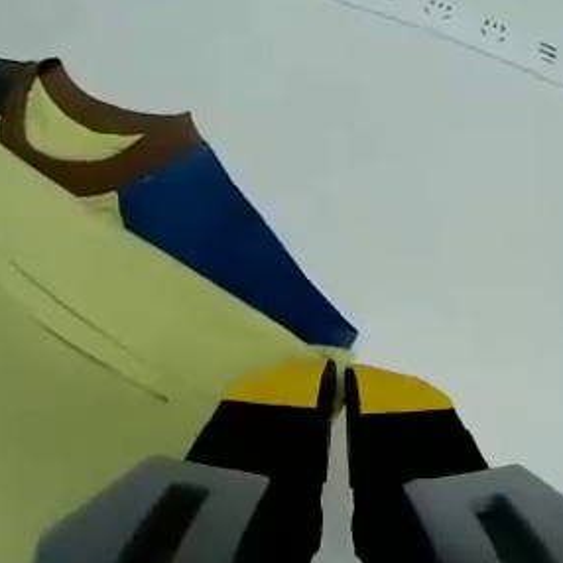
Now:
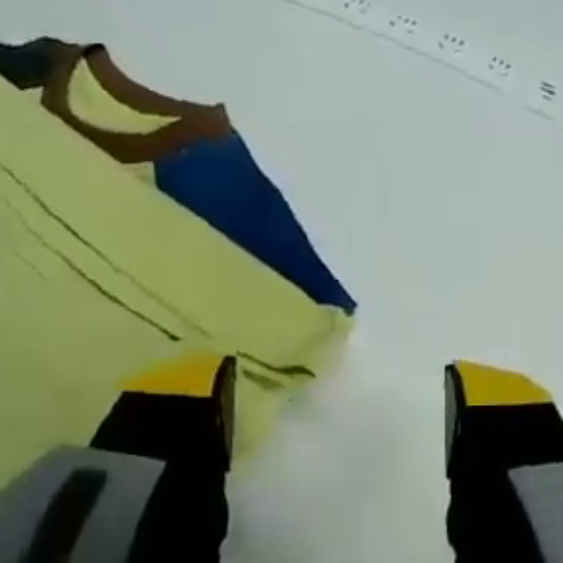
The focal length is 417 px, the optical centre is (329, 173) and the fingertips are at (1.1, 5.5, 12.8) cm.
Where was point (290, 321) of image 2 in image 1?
[278, 366]
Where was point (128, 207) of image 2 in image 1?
[90, 250]
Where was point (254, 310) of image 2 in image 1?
[237, 356]
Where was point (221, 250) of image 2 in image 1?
[192, 290]
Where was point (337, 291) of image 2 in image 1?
[332, 320]
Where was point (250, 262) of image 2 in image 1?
[226, 300]
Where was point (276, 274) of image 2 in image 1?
[256, 312]
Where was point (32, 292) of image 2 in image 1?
[5, 354]
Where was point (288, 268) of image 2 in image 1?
[270, 304]
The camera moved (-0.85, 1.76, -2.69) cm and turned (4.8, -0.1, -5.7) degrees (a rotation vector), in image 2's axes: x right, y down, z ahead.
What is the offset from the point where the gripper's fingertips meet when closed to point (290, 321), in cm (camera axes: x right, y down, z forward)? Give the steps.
Match in image 1: (278, 366)
Lens distortion: too large to triangulate
Depth by eye ≈ 14.9 cm
Right of the camera ≈ -1.5 cm
Down from the camera ≈ 5.6 cm
From the fingertips = (right, down, depth) − fingertips = (-1.5, 5.6, 14.9) − (1.1, 5.5, 12.8) = (-2.6, 0.1, 2.1) cm
Between the fingers? no
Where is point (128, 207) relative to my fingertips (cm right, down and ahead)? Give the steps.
Match in image 1: (90, 250)
Lens distortion: noticeable, but triangulation still works here
With the camera's turn undone = (90, 250) rotated by (-4.8, 0.1, 5.7) degrees = (79, 262)
Parallax in y = 262 − 207 = 55 px
Pixels from centre = 262 − 173 = 89 px
Depth = (focal length × move down − pixels from centre × move ahead) ÷ parallax = (417 × 1.76 − 89 × (-2.69)) ÷ 55 = (733.92 − (-239.41)) ÷ 55 = 973.33 ÷ 55 = 17.7 cm
Right of the camera ≈ -9.3 cm
Down from the camera ≈ 1.6 cm
From the fingertips = (right, down, depth) − fingertips = (-9.3, 1.6, 17.7) − (1.1, 5.5, 12.8) = (-10.4, -3.9, 4.9) cm
Between the fingers? no
